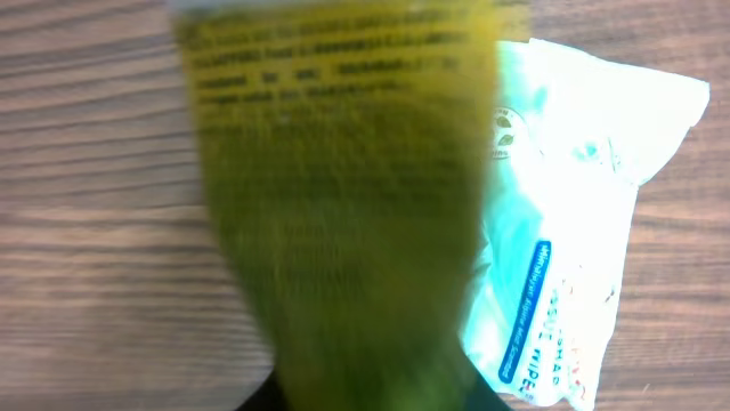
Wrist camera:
Relative to the camera, the white printed packet at (597, 115) sits at a depth of five inches.
In its own frame, the gripper should go toward the white printed packet at (597, 115) by three inches right and two inches up.
